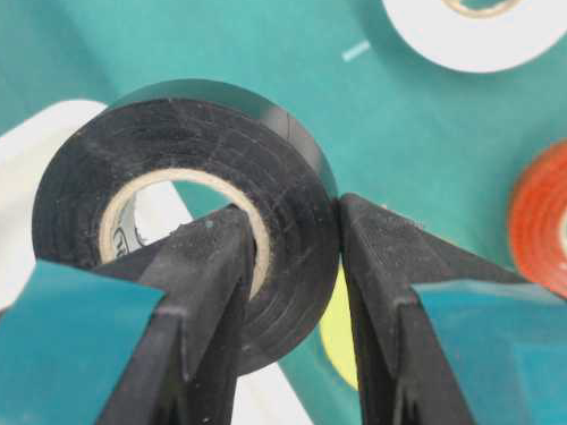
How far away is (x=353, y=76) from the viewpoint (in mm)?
303

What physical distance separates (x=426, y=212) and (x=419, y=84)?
5.5 centimetres

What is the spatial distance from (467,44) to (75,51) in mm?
175

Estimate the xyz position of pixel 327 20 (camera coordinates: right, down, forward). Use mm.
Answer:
(18, -80, 299)

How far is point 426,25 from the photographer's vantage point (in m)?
0.275

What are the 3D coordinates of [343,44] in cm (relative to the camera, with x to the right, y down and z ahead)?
(2.5, -7.0, 30.1)

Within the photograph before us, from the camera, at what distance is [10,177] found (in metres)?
0.345

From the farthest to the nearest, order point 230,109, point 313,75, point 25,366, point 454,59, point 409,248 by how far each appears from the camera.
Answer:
1. point 313,75
2. point 454,59
3. point 230,109
4. point 409,248
5. point 25,366

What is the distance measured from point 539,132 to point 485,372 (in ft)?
0.789

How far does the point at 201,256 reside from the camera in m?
0.110

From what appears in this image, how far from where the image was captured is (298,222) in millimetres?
154

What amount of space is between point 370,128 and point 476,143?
4.5 cm

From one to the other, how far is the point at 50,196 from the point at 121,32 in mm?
183

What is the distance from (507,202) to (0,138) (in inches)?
8.78

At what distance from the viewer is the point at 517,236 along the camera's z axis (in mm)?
296

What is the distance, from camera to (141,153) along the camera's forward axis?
151 mm

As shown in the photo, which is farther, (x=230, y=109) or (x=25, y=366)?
(x=230, y=109)

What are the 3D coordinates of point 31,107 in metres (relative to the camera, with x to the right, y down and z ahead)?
(-0.121, -0.050, 0.343)

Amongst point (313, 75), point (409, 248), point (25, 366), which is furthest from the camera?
point (313, 75)

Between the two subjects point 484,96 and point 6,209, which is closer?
point 484,96

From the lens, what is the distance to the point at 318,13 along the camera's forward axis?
299 millimetres

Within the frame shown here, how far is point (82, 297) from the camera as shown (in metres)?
0.086

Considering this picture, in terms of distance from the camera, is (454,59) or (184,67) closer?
(454,59)
